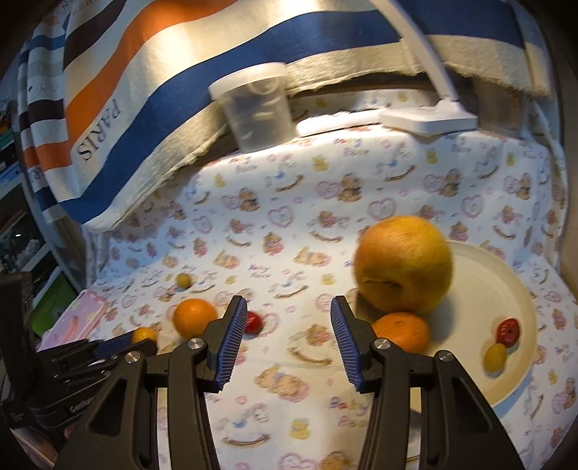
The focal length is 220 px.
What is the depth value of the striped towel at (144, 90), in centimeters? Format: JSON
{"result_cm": 18.7}
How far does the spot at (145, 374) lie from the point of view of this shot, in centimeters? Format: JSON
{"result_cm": 6.0}
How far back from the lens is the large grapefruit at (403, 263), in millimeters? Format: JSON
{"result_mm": 137}
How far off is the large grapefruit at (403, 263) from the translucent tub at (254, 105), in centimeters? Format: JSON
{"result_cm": 23.2}
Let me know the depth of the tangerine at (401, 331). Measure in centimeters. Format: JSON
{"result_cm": 13.4}
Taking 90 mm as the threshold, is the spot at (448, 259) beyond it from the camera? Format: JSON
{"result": true}
